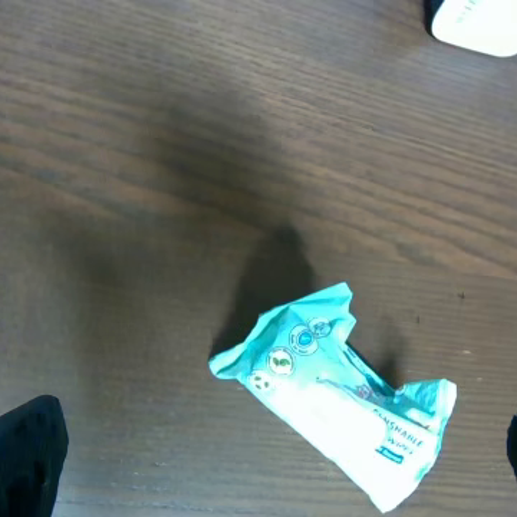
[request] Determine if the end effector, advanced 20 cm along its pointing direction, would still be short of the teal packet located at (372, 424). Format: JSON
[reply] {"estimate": false}
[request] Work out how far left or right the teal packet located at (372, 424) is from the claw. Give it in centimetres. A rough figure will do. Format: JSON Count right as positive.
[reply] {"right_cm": 4}
